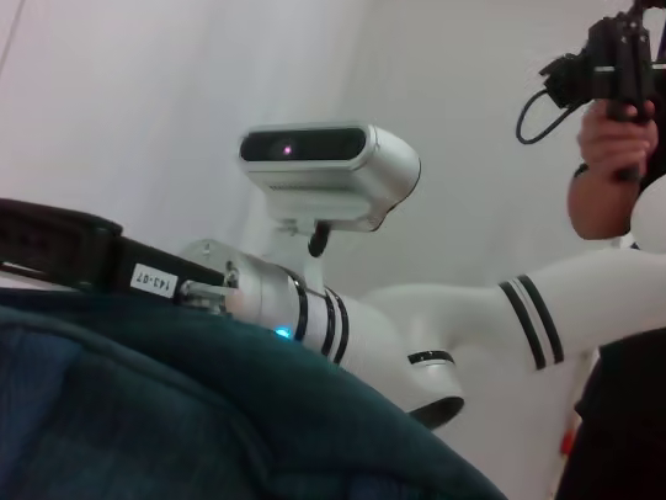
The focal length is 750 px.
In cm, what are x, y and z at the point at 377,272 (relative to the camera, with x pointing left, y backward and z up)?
(-9.9, -167.8, -5.1)

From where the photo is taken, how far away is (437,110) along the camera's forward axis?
1.70m

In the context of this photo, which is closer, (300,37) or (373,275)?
(300,37)

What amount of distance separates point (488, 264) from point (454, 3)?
607 mm

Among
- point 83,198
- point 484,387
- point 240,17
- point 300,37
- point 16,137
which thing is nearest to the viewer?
point 16,137

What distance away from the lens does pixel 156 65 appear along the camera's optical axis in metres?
0.87

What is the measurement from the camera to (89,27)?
2.382 feet

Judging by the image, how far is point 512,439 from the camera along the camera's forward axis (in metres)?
1.61

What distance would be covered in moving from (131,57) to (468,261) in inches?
39.60

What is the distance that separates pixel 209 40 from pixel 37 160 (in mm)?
365

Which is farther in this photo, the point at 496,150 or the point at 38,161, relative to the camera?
the point at 496,150

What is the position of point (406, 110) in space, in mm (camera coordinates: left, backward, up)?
(-168, -1710, 319)

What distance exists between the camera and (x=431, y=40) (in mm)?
1722

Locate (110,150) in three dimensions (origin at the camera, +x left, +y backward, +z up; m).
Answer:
(0.246, -0.825, 0.110)

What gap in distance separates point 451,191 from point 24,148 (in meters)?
1.13

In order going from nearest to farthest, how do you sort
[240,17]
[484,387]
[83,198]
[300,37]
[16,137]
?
[16,137] → [83,198] → [240,17] → [300,37] → [484,387]

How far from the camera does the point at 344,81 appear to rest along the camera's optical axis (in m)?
1.71

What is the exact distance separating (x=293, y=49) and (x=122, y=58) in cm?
56.7

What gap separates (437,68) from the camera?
171.0cm

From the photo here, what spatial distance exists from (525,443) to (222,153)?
93.9 cm

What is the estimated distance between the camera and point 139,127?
2.857 feet

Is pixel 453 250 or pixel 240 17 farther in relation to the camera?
pixel 453 250

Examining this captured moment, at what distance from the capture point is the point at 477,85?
1688 mm
